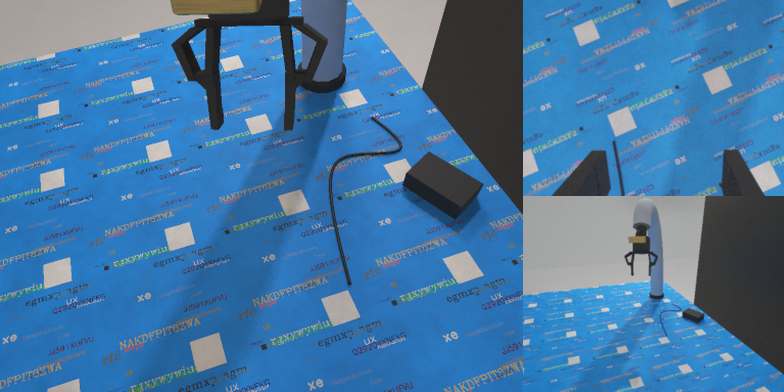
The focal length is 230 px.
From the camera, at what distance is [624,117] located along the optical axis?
0.40 metres

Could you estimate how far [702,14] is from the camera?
0.43 metres

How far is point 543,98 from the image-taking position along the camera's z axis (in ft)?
1.43

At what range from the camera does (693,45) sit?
1.367ft

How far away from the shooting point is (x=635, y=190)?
0.37m

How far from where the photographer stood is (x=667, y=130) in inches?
15.22

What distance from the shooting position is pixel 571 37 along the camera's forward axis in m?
0.46
